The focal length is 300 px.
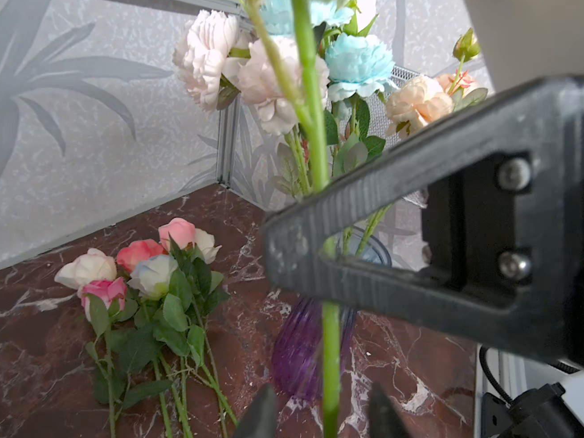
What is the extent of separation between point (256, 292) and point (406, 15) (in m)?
0.54

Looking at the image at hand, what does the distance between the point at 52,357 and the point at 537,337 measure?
20.05 inches

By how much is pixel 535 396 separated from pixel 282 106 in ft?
1.34

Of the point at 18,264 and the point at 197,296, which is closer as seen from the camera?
the point at 197,296

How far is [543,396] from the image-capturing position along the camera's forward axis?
31.0 centimetres

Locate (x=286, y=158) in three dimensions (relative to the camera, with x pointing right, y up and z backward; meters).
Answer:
(-0.004, 0.054, -0.292)

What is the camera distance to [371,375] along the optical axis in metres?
0.46

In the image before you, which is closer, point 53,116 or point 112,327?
point 112,327

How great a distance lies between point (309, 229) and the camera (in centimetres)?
7.6

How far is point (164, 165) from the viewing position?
2.364 feet

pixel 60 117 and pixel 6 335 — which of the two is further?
pixel 60 117

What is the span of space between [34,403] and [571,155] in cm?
50.4

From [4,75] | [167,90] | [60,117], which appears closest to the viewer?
[4,75]

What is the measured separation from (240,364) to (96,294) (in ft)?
0.69

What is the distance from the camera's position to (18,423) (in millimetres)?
343

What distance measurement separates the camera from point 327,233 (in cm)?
7.6

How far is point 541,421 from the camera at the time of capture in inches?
11.89

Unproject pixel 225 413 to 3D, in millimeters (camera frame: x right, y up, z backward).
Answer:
(-17, -48, -80)

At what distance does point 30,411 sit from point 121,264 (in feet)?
0.66

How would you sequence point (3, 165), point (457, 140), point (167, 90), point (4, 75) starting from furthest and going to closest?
point (167, 90) → point (3, 165) → point (4, 75) → point (457, 140)

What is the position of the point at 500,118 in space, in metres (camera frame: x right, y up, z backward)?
(0.049, 0.022, -0.066)

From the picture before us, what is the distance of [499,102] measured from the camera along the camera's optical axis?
2.63 inches

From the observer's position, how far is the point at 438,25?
0.52 meters
